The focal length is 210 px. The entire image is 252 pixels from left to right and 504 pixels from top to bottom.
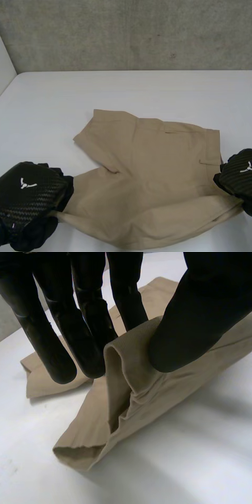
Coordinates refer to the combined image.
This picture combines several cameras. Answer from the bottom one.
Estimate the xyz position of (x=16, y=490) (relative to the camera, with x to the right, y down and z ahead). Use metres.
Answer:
(-0.173, 0.177, 0.313)

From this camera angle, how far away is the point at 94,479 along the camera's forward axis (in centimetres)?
28.8

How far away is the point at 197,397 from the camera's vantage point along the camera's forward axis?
330 mm

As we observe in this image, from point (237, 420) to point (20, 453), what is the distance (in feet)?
1.18

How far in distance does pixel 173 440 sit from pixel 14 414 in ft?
1.13

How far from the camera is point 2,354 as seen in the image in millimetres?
675

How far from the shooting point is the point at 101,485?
28.1 cm

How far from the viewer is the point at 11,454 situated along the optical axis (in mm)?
363

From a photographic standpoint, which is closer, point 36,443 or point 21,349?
point 36,443

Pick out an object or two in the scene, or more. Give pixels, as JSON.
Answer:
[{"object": "leg hem", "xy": [125, 365]}]

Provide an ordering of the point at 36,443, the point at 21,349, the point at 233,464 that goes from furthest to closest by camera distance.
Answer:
the point at 21,349
the point at 36,443
the point at 233,464

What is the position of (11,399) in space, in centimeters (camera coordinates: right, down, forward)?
(-27.5, 5.1, 48.1)

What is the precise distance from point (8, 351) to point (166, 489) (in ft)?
2.14

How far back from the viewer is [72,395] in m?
0.43

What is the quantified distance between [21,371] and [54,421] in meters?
0.25

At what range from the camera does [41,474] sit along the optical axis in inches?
12.59

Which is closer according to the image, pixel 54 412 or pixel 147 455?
pixel 147 455

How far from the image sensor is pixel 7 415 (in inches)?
17.48
